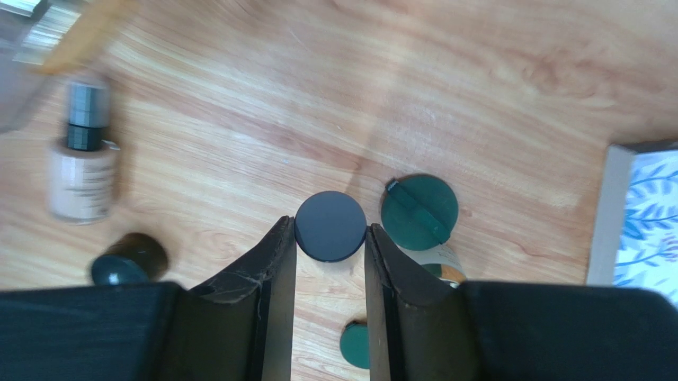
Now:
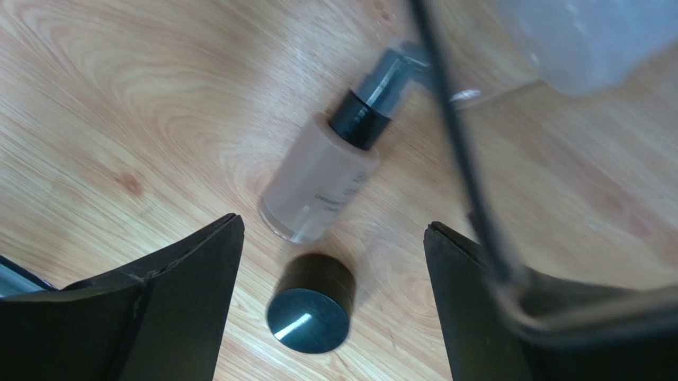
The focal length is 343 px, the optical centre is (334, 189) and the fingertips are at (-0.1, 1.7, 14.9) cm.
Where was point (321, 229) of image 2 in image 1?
[91, 210]
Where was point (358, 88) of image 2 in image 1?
[68, 117]
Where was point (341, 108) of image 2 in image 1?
[68, 133]
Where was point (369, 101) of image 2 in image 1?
[79, 122]
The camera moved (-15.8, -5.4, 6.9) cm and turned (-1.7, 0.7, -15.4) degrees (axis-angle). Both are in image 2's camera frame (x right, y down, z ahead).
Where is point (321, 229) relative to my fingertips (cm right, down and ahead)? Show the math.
Match in image 1: (91, 210)
Lens distortion: small
Corrected for the turn = (91, 210) rotated by (1.7, -0.7, 15.4) degrees = (89, 134)
Parallax in x = 89 - 321 = -232 px
Pixels from centre = 89 - 334 = -245 px
Depth = (focal length · move right - pixels from centre · move ahead) / parallax = (343 · (-15.8) - (-245) · 6.9) / (-232) = (-5419.4 - (-1690.5)) / (-232) = -3728.9 / (-232) = 16.1 cm
Right of the camera = (x - centre x) · depth / focal length = (321 - 334) · 16.1 / 343 = -0.6 cm
Down from the camera = (y - centre y) · depth / focal length = (229 - 189) · 16.1 / 343 = 1.9 cm
Offset = (right, down, depth) - fingertips = (-0.6, 1.9, 16.1) - (-0.1, 1.7, 14.9) = (-0.5, 0.2, 1.2) cm
Between the fingers? maybe
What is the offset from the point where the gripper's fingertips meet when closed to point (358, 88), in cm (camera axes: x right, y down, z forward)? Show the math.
Match in image 1: (68, 117)
Lens distortion: small
Corrected for the turn = (68, 117) rotated by (1.7, -0.7, 15.4) degrees = (89, 36)
Parallax in x = 89 - 358 = -269 px
Pixels from centre = 89 - 334 = -245 px
Depth = (focal length · move right - pixels from centre · move ahead) / parallax = (343 · (-15.8) - (-245) · 6.9) / (-269) = (-5419.4 - (-1690.5)) / (-269) = -3728.9 / (-269) = 13.9 cm
Right of the camera = (x - centre x) · depth / focal length = (358 - 334) · 13.9 / 343 = 1.0 cm
Down from the camera = (y - centre y) · depth / focal length = (88 - 189) · 13.9 / 343 = -4.1 cm
Offset = (right, down, depth) - fingertips = (1.0, -4.1, 13.9) - (-0.1, 1.7, 14.9) = (1.1, -5.8, -1.0) cm
Between the fingers? no
